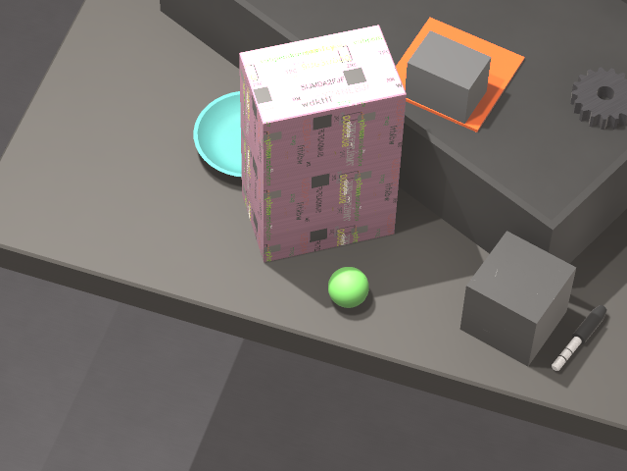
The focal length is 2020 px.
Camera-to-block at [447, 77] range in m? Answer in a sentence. The range from the camera to the block at [447, 77] is 1.47 m.
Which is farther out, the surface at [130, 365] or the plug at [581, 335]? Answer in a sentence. Of the surface at [130, 365] and the plug at [581, 335], the one sitting further away is the surface at [130, 365].
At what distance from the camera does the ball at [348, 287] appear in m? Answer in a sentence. Seen from the camera, the ball at [348, 287] lies at a depth of 1.39 m.
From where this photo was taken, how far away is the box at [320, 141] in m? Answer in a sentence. In this image, the depth of the box at [320, 141] is roughly 1.33 m.
